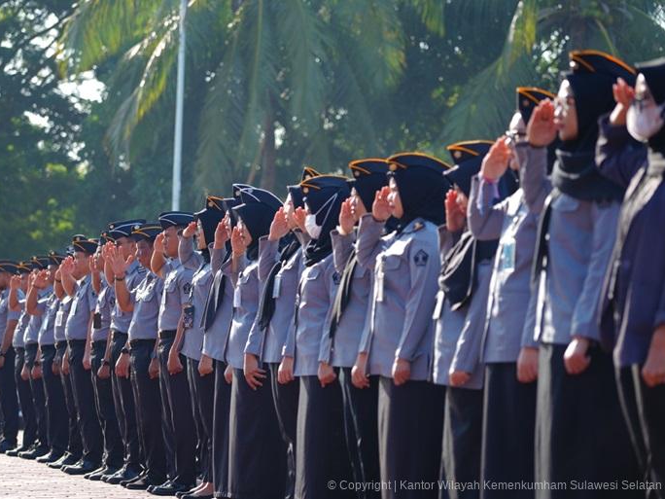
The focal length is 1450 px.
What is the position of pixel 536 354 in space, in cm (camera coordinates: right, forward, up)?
(93, 662, -48)

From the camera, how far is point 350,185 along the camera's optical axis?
30.5 ft

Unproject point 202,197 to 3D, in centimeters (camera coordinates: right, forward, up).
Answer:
(-257, 2879, 102)

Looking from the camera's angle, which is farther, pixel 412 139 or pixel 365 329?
pixel 412 139

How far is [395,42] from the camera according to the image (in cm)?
2750

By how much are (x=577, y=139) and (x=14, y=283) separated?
1276cm

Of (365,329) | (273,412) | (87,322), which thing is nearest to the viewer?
(365,329)

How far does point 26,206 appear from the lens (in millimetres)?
39756

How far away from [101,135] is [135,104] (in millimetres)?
10653

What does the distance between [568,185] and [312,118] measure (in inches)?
803

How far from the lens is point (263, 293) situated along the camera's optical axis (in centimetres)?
1039

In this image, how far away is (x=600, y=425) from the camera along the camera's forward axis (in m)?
6.18

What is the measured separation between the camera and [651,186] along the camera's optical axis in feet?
18.8

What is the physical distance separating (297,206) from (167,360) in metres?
2.94

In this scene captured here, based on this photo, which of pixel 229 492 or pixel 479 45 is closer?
pixel 229 492

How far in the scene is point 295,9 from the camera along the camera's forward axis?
2634 centimetres

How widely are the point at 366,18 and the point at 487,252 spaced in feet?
66.5

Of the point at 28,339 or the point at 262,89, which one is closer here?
the point at 28,339

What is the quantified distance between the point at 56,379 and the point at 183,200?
1509 cm

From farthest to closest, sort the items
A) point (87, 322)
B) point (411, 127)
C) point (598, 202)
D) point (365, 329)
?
point (411, 127)
point (87, 322)
point (365, 329)
point (598, 202)

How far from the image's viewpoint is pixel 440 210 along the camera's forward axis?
8445 millimetres

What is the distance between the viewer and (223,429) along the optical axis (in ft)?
36.9

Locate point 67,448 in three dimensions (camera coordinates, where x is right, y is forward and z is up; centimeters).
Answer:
(-293, 1605, -221)
